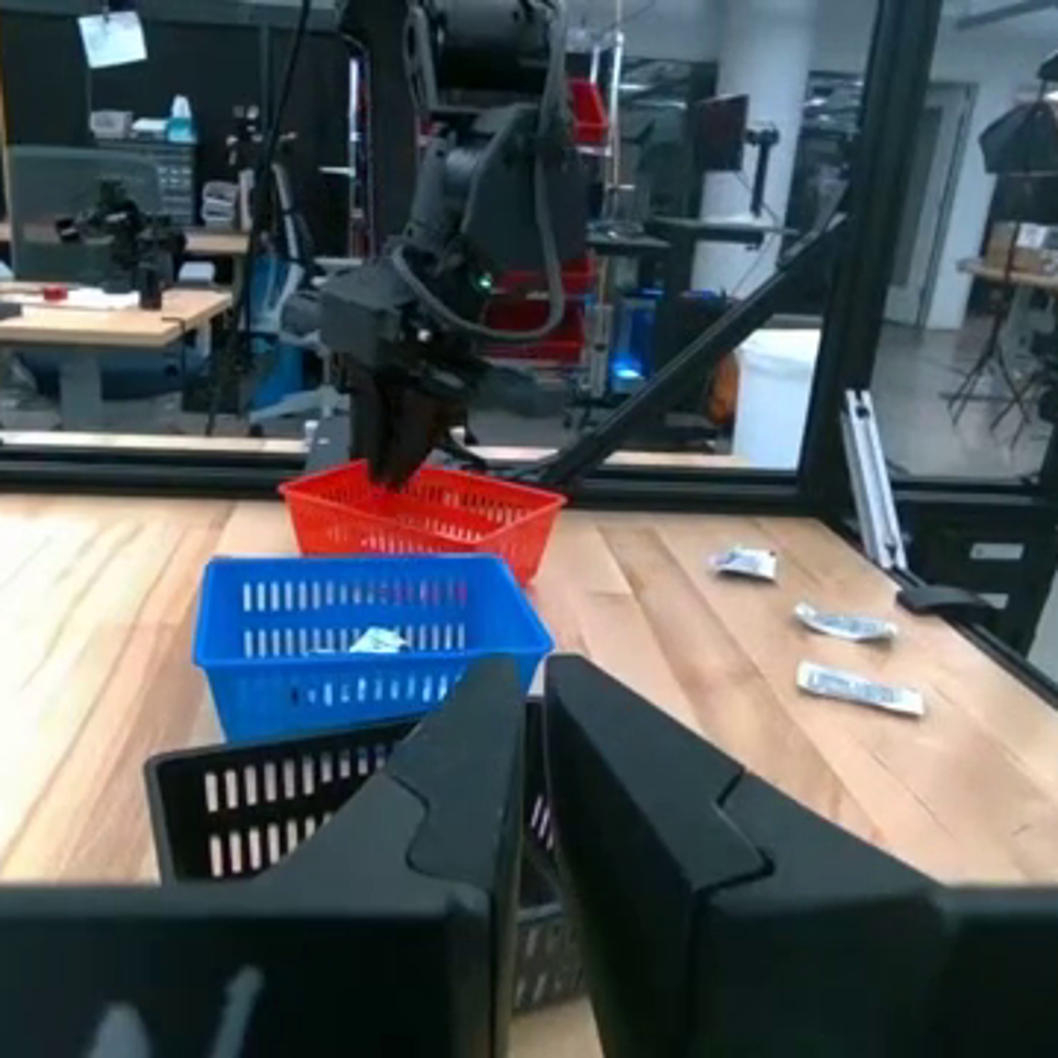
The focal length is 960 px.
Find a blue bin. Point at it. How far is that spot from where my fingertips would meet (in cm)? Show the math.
Where the fingertips would meet: pixel (540, 705), depth ≈ 11.0 cm
Blue bin: pixel (289, 606), depth ≈ 48.7 cm
Forward = object depth − fingertip depth = 48.7 − 11.0 = 37.7 cm
Right of the fingertips ≈ -9.3 cm
Down from the fingertips ≈ 1.6 cm
Total distance = √(forward² + right² + down²) = √(37.7² + (-9.3)² + 1.6²) = 38.9 cm
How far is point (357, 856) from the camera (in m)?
0.061
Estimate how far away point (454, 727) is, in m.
0.084
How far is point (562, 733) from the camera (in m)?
0.094
